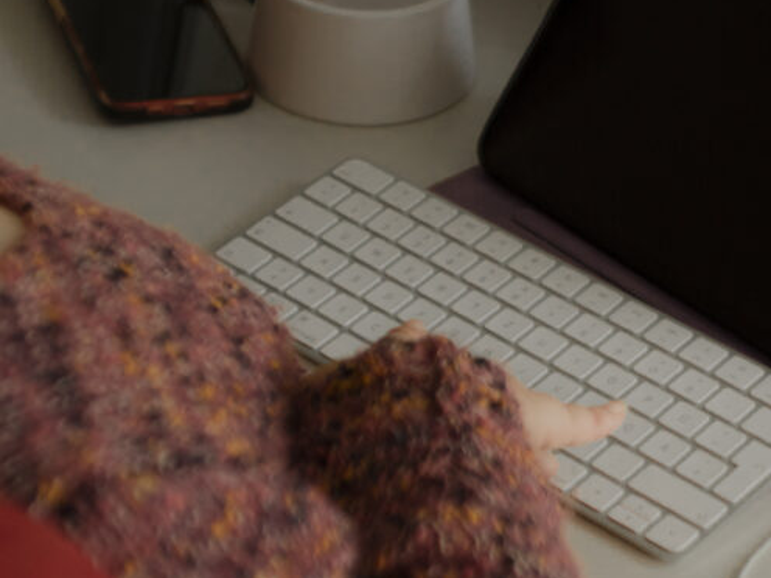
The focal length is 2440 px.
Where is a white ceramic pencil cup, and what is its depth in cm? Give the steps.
Position in the image: (364, 27)
Edges: (249, 53), (468, 2)
Size in the image = sqrt((468 - 249)**2 + (53 - 2)**2) = 225 px
Actual size ~ 11.1 cm
Depth = focal length * actual size / size in the image = 2440 * 11.1 / 225 = 120.4 cm
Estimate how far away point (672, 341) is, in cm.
106.7
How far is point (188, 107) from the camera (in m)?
1.181
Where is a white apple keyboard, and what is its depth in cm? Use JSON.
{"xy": [541, 341], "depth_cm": 106.3}
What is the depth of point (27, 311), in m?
0.823
